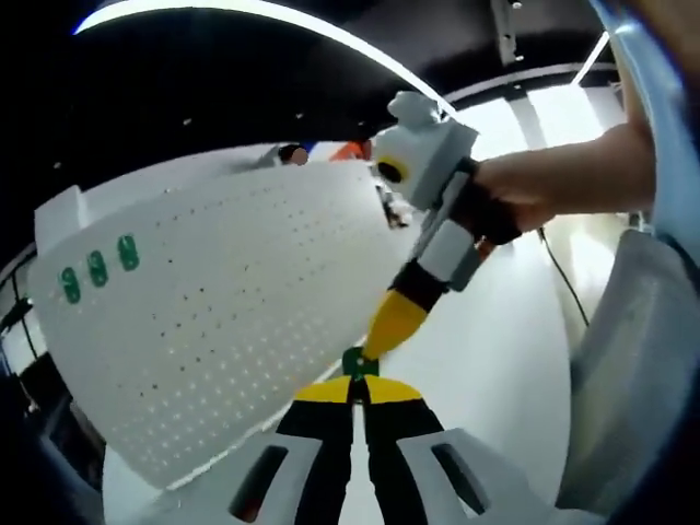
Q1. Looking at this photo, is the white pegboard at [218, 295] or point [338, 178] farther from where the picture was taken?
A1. point [338, 178]

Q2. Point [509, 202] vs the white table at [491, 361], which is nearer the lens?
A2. point [509, 202]

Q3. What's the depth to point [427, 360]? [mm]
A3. 334mm

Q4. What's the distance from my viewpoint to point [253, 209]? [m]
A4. 0.320m

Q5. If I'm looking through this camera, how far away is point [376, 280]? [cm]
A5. 51.9cm

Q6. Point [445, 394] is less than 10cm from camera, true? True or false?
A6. false

